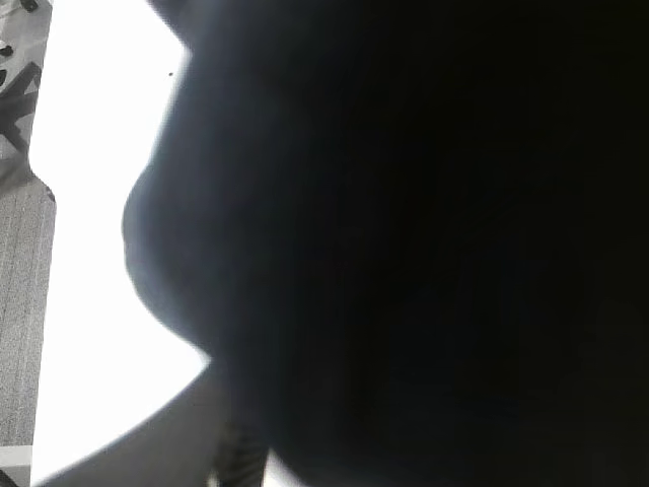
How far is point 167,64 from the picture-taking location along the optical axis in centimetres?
31.8

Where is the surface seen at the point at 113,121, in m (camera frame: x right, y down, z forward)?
(-0.128, -0.062, 0.301)

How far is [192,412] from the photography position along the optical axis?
0.073m

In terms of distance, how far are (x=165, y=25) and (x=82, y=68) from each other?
6.5 centimetres

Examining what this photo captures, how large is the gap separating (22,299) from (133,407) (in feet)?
4.308

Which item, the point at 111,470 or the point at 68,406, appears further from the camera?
the point at 68,406

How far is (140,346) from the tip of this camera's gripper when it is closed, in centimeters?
11.4

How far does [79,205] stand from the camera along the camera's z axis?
0.872ft

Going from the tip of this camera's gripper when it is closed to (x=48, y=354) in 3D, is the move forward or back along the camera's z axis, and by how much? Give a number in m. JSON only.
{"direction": "forward", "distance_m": 0.095}

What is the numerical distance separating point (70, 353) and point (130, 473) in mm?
179

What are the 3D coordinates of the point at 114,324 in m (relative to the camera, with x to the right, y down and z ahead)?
(-0.091, 0.042, 0.214)

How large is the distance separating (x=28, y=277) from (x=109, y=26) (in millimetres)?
1177

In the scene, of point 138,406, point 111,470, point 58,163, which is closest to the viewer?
point 111,470

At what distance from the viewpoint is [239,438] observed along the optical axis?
0.075 metres

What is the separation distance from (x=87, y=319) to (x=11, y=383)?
1.159 meters

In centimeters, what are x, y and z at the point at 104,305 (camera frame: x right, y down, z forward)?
(-9.8, 3.6, 22.1)

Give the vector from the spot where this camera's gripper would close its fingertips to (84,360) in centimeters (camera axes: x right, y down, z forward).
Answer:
(-9.9, 3.1, 8.7)

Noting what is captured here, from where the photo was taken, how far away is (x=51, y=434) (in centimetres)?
19.3

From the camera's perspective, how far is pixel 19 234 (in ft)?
4.689

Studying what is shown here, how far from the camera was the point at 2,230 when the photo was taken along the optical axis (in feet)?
4.804

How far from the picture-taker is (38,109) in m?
0.338

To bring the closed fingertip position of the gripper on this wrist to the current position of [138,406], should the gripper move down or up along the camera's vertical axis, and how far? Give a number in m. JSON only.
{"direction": "down", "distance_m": 0.043}

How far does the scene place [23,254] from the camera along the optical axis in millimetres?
1381

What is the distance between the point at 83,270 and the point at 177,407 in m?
0.188

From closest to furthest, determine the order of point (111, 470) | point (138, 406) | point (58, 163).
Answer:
point (111, 470) → point (138, 406) → point (58, 163)
